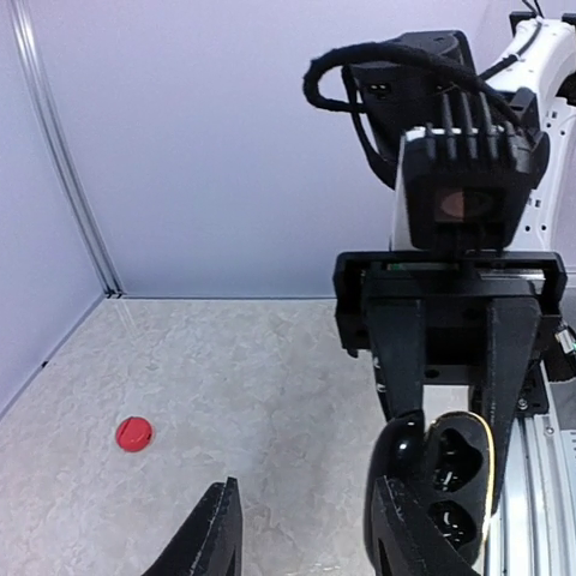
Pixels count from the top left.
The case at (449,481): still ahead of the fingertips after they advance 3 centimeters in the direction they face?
No.

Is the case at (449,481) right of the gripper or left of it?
That's right.

